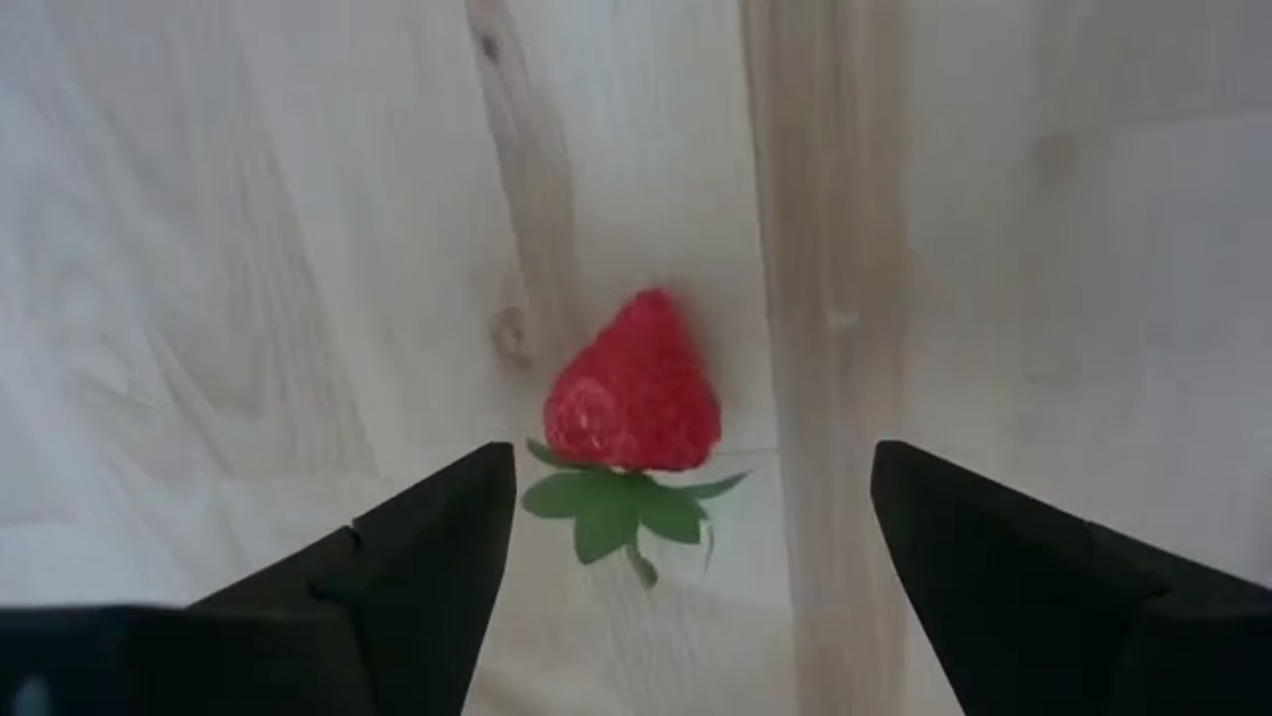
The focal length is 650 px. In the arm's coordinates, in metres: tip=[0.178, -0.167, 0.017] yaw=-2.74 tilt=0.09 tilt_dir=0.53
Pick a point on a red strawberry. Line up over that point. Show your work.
Red strawberry: pixel (629, 408)
Where the gripper would land: (701, 452)
Gap right in the image ≈ -0.013 m
Gap up in the image ≈ 0.009 m
Image right, in the arm's axes = (cos(yaw), sin(yaw)) = (cos(-2.74), sin(-2.74)) = (-0.920, -0.391)
Image up, in the arm's axes = (-sin(yaw), cos(yaw)) = (0.391, -0.920)
Move = gap right * image right + gap up * image up = -0.013 * (-0.920, -0.391) + 0.009 * (0.391, -0.920) = (0.015, -0.003) m
Target = tip + move = (0.178, -0.167) + (0.015, -0.003) = (0.193, -0.170) m
Distance to move = sqrt(0.015^2 + (-0.003)^2) = 0.015 m
Lined up to begin with (within 0.02 m)? 0.015 < 0.02, so yes
